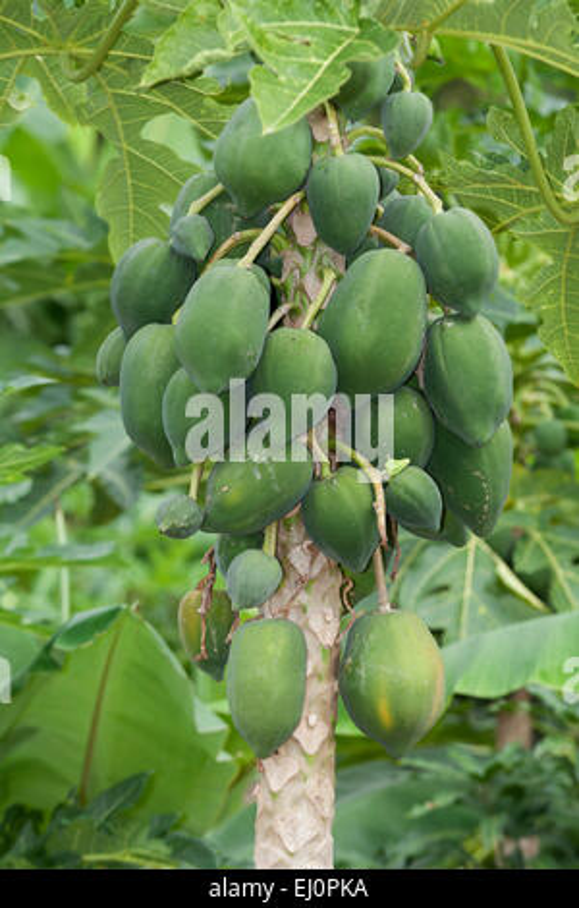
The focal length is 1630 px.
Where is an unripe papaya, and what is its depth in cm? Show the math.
Location: (377, 323)
Edges: (363, 393), (390, 250)
Size in the image = √((390 − 363)² + (393 − 250)²) = 146 px
Physical size ≈ 17.2 cm
Distance = focal length × physical size / size in the image = 1630 × 17.2 / 146 = 192.0 cm
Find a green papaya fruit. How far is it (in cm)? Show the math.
Location: (392, 679)
Edges: (385, 613), (400, 756)
Size in the image = √((400 − 385)² + (756 − 613)²) = 144 px
Physical size ≈ 16.7 cm
Distance = focal length × physical size / size in the image = 1630 × 16.7 / 144 = 189.0 cm
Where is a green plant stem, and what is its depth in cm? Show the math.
Location: (271, 230)
Edges: (240, 267), (302, 190)
Size in the image = √((302 − 240)² + (267 − 190)²) = 99 px
Physical size ≈ 11.9 cm
Distance = focal length × physical size / size in the image = 1630 × 11.9 / 99 = 195.9 cm
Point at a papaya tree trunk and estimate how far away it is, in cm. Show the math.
Location: (313, 737)
Edges: (294, 868), (298, 516)
Size in the image = √((298 − 294)² + (868 − 516)²) = 352 px
Physical size ≈ 41.3 cm
Distance = focal length × physical size / size in the image = 1630 × 41.3 / 352 = 191.2 cm
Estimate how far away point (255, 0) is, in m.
1.857
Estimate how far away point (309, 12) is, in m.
1.885
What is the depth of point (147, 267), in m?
2.061
